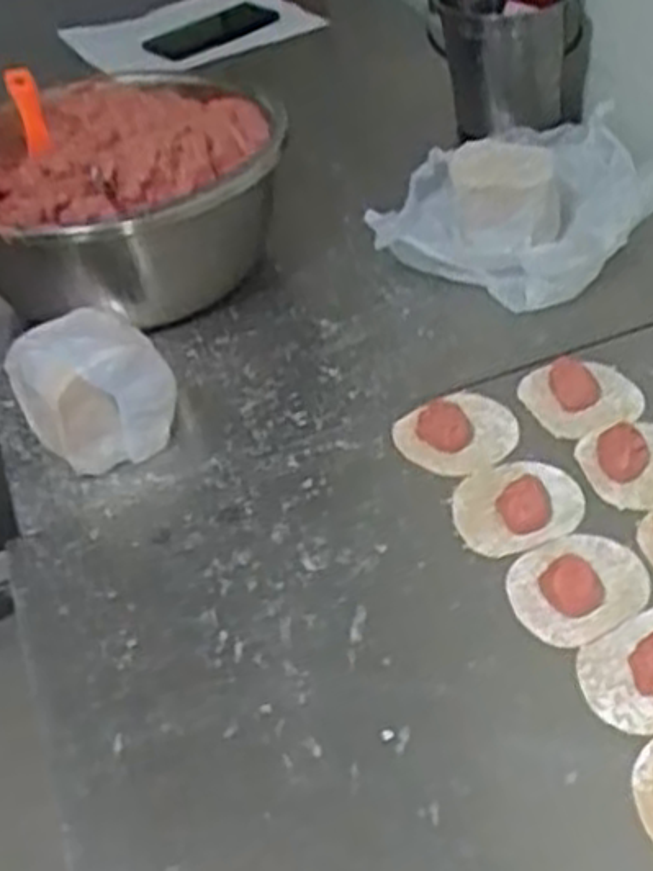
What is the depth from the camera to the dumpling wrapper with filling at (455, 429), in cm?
78.0
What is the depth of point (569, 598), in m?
0.66
